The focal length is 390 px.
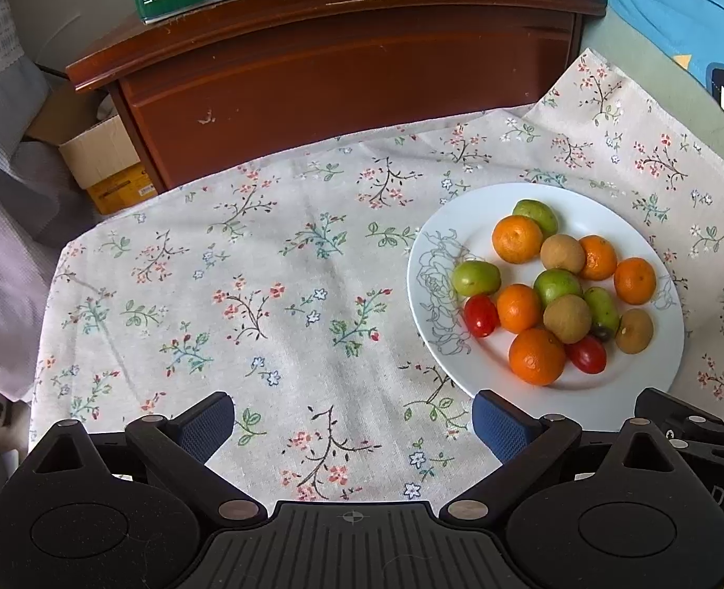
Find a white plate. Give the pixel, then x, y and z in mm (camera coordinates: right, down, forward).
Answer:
(659, 358), at (197, 41, 201)

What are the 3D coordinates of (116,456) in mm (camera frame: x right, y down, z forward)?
(-63, 41, 80)

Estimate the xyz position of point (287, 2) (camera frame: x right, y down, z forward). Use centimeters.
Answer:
(-5.3, -21.1, 22.3)

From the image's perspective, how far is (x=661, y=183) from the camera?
27.8 centimetres

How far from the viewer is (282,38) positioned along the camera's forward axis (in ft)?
0.84

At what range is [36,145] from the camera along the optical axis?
34.0cm

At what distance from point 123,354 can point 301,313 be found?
0.457ft

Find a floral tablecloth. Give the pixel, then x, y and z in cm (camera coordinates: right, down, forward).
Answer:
(248, 280), at (-8.3, -1.0, 27.8)

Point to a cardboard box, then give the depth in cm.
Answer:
[101, 159], 39.0 cm

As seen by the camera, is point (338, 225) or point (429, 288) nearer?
point (429, 288)

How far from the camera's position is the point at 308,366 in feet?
0.77

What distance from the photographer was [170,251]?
305mm

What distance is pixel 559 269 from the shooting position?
0.753ft

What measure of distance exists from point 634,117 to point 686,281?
162mm

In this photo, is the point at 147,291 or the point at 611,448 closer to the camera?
the point at 611,448

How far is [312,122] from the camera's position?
0.33 metres

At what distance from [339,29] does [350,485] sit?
0.32m

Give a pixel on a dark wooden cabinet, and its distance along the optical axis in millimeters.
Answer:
[332, 54], 281 millimeters

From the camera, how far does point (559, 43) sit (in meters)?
0.31

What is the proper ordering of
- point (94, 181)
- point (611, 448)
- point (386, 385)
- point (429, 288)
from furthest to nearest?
point (94, 181), point (429, 288), point (386, 385), point (611, 448)

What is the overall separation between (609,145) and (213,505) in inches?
16.99
